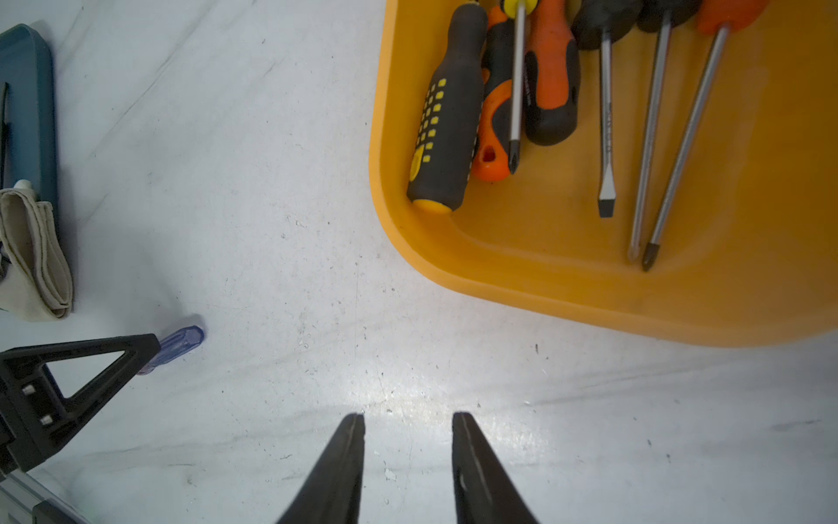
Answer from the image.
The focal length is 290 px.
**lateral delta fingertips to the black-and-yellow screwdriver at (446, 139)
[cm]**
right by 1.6 centimetres

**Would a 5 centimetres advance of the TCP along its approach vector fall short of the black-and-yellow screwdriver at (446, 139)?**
yep

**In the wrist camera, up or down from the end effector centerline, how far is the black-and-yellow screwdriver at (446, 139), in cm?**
up by 7.5 centimetres

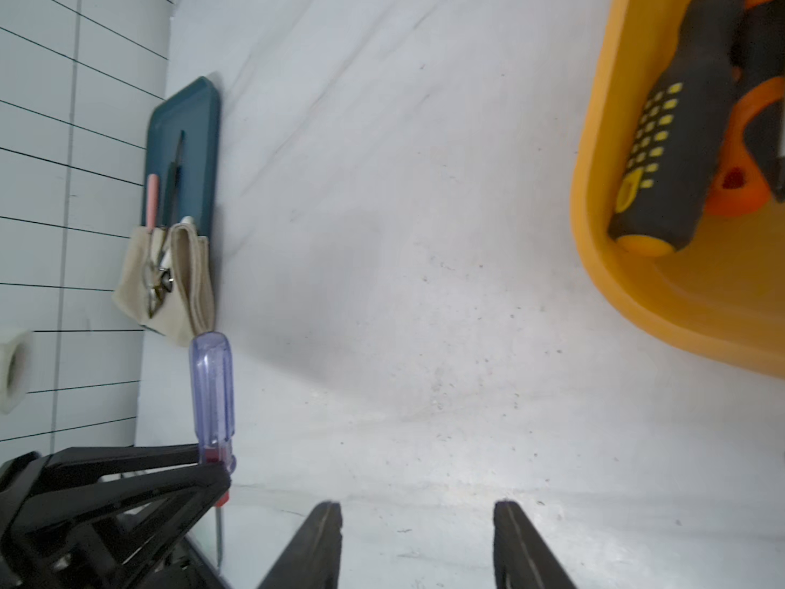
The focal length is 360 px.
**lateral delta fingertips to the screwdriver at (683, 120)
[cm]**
right by 9.2 centimetres

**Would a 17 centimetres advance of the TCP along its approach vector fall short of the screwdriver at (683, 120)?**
nope

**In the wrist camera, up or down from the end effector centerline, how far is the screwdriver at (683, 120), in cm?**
up by 8.8 centimetres

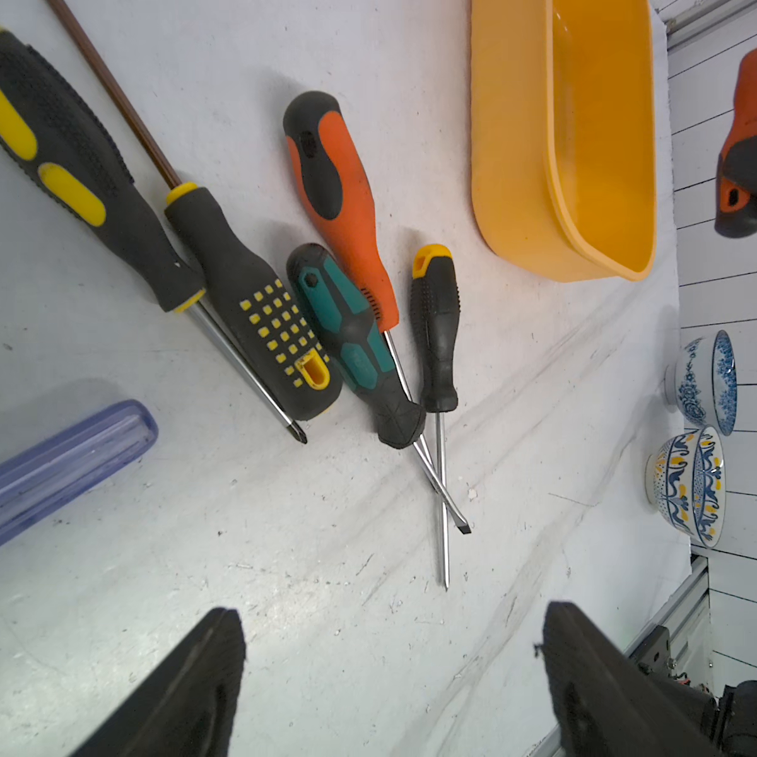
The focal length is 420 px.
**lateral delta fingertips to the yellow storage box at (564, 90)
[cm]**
right by 16.7 centimetres

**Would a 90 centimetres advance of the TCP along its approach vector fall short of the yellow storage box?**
nope

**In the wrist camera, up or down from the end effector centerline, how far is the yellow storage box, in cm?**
up by 13.2 centimetres

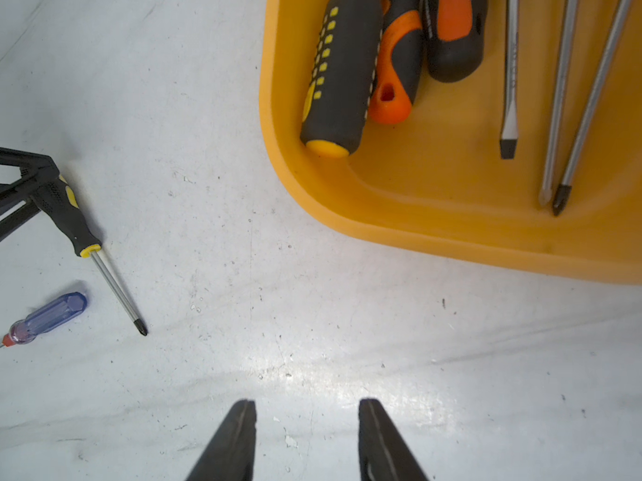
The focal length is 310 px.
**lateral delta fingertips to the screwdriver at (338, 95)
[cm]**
right by 1.1 centimetres

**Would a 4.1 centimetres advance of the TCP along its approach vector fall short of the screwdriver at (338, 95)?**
yep

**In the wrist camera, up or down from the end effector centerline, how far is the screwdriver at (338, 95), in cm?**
up by 7.9 centimetres

